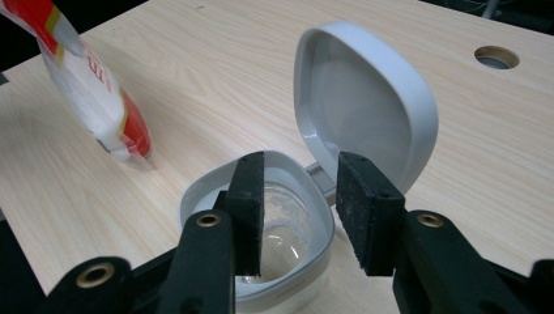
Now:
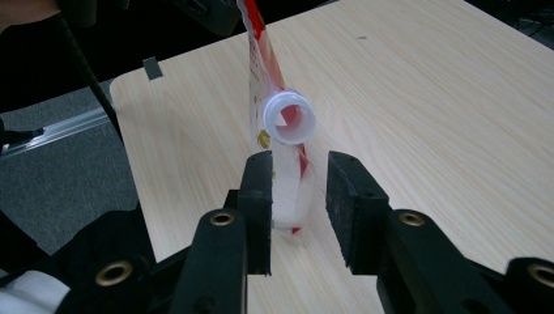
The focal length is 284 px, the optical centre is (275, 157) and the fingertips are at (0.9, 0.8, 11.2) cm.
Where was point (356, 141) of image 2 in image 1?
[198, 81]
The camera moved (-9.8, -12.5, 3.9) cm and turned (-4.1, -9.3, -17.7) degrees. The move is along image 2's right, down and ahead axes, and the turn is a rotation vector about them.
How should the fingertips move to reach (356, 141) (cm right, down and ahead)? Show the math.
In image 1: (198, 81)
Lens distortion: small
With the camera's turn undone = (198, 81) rotated by (4.1, 9.3, 17.7) degrees = (273, 48)
Disparity in y = 48 - 141 = -93 px
Pixels from centre = 48 - 157 = -109 px
Depth = (focal length * move down - pixels from centre * move ahead) / disparity = (284 * (-12.5) - (-109) * 3.9) / (-93) = (-3550 - (-425.1)) / (-93) = -3124.9 / (-93) = 33.6 cm
Right of the camera = (x - centre x) * depth / focal length = (356 - 275) * 33.6 / 284 = 9.6 cm
Down from the camera = (y - centre y) * depth / focal length = (141 - 157) * 33.6 / 284 = -1.9 cm
Offset = (right, down, depth) - fingertips = (9.6, -1.9, 33.6) - (0.9, 0.8, 11.2) = (8.7, -2.7, 22.4) cm
If I closed now, would that point be between the fingertips? no
